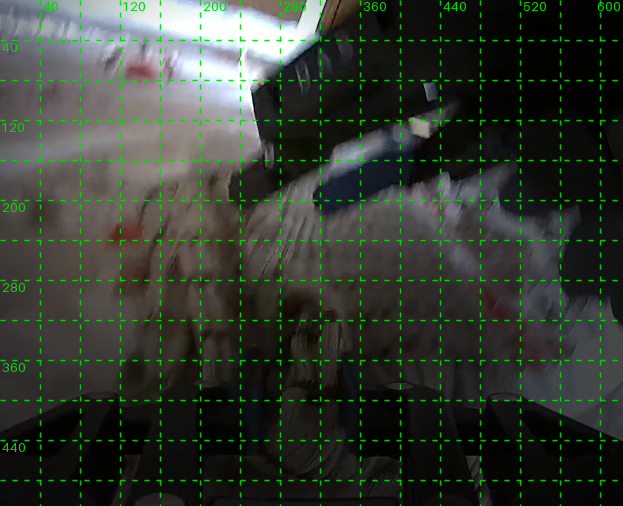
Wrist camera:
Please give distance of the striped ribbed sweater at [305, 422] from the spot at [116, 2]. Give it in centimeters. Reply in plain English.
I'd say 92 centimeters.
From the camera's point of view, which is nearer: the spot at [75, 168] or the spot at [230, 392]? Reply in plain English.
The spot at [230, 392] is nearer.
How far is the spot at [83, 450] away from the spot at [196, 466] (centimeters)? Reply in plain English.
Roughly 2 centimeters in a straight line.
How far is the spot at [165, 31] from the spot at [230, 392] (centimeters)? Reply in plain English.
Roughly 71 centimeters.
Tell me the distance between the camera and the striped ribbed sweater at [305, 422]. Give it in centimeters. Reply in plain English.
Its depth is about 15 centimeters.
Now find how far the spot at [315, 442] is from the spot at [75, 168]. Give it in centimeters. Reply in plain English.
Estimated: 24 centimeters.
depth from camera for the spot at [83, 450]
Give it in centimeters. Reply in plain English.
Somewhere near 7 centimeters.
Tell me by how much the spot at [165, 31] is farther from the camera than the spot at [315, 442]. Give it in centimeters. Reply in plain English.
52 centimeters.
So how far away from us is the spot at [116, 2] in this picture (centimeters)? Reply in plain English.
Somewhere near 80 centimeters.
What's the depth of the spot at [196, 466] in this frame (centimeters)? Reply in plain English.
About 7 centimeters.
